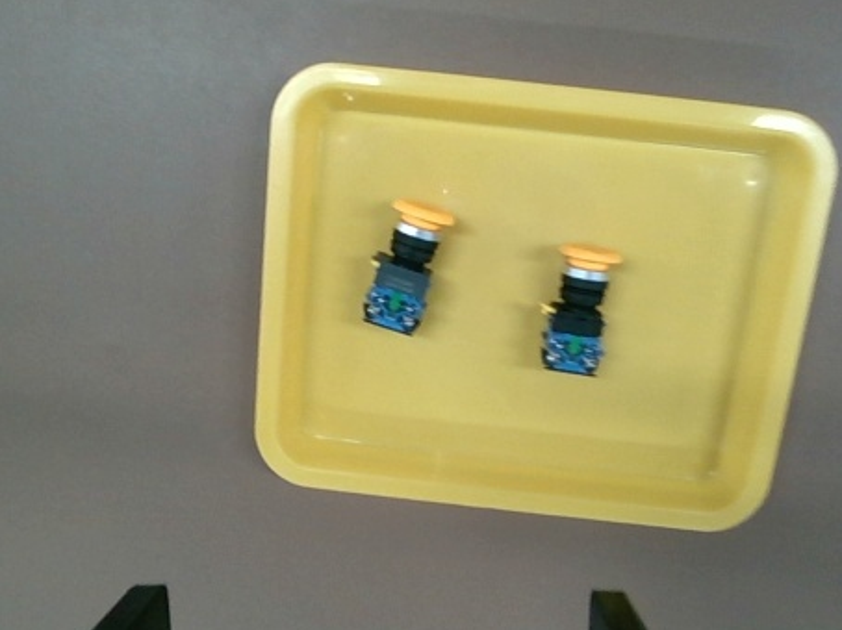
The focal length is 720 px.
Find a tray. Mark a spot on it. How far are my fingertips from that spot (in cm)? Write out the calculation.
Where the fingertips would meet: at (387, 608), depth ≈ 16.4 cm
Tray: at (540, 97), depth ≈ 41.8 cm
Forward = object depth - fingertip depth = 41.8 - 16.4 = 25.4 cm
Right of the fingertips ≈ 7.2 cm
Down from the fingertips ≈ -20.6 cm
Distance = √(forward² + right² + down²) = √(25.4² + 7.2² + (-20.6)²) = 33.5 cm
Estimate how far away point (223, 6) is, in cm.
43.6
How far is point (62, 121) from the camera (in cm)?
45.4
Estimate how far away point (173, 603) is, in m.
0.528
